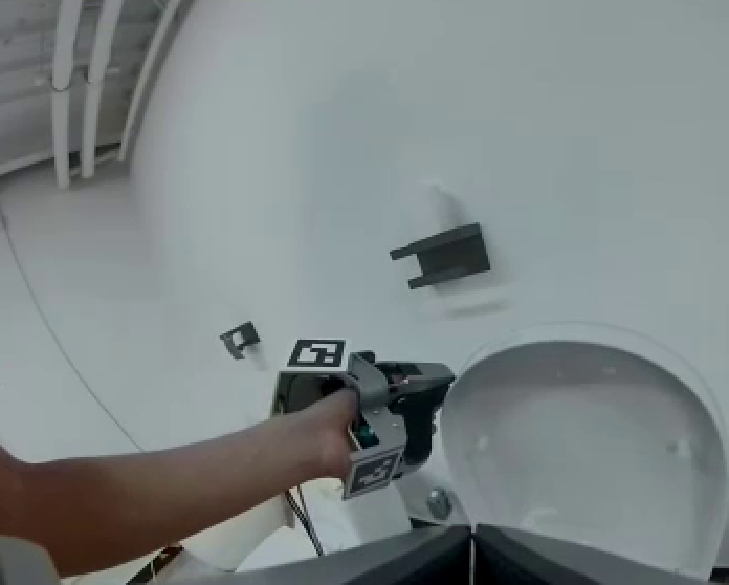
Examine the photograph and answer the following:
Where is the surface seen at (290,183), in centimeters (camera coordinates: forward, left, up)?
(98.6, 22.4, 32.1)

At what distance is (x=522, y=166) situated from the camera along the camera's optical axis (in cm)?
52.5

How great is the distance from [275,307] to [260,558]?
87.3 centimetres

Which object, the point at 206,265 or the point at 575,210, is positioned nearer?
the point at 575,210

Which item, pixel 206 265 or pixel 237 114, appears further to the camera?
pixel 206 265

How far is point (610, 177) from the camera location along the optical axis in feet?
1.38

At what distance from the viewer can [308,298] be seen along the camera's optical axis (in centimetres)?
108.7

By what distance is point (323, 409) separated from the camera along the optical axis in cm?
27.5

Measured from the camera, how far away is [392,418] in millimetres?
274

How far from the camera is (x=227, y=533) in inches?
54.06

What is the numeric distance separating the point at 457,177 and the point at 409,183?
0.388 feet

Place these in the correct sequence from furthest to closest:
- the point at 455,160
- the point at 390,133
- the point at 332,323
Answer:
1. the point at 332,323
2. the point at 390,133
3. the point at 455,160

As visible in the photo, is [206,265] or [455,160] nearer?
[455,160]

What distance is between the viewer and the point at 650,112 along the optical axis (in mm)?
352

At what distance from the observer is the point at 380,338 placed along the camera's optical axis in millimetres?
911

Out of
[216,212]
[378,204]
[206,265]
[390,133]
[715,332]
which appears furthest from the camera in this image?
[206,265]

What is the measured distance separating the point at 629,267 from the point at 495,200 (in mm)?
279

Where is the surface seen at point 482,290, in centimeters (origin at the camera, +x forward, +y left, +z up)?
(64.3, -24.5, 1.1)

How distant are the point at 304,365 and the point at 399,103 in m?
0.61

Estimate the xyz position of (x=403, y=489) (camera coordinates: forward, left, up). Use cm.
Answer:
(110.0, -11.6, -77.3)

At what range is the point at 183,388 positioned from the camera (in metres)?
2.34

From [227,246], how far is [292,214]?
1.662ft

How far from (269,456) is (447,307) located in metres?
0.56
